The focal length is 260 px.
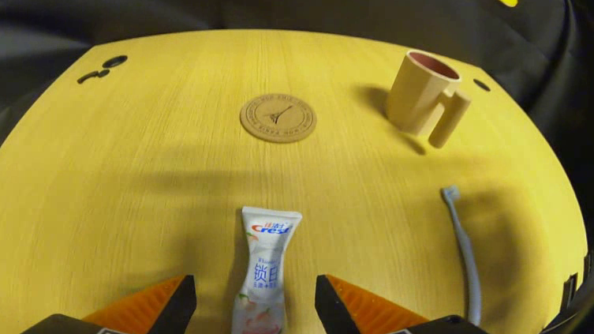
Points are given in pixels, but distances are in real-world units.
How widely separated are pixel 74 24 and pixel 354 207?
68.2cm

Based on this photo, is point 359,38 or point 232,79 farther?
point 359,38

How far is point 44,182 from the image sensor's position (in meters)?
0.18

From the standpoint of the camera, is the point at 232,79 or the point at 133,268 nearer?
the point at 133,268

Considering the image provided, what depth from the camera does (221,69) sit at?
0.35m

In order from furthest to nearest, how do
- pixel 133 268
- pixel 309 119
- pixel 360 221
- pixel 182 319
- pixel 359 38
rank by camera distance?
pixel 359 38 → pixel 309 119 → pixel 360 221 → pixel 133 268 → pixel 182 319

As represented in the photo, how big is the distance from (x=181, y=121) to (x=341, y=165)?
19.1 cm

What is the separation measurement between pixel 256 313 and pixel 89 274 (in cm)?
14.5

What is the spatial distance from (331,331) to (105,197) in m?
0.23

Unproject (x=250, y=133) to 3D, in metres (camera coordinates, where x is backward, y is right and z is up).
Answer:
(-0.271, -0.050, 0.041)

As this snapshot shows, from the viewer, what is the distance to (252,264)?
170 millimetres

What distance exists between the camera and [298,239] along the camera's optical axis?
0.20m

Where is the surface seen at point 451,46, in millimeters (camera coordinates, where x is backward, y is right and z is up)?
(-513, 432, 359)

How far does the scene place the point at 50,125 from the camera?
22.8cm

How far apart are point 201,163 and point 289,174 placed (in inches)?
3.47

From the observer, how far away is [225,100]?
1.001 ft

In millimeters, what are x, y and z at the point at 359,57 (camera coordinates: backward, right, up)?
(-454, 132, 247)

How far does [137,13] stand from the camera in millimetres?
362

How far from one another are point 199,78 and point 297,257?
30.6 cm

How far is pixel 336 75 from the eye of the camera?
389 millimetres

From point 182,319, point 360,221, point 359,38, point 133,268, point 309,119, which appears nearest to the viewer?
point 182,319

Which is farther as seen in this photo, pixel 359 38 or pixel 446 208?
pixel 359 38

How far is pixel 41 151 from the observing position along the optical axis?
199mm
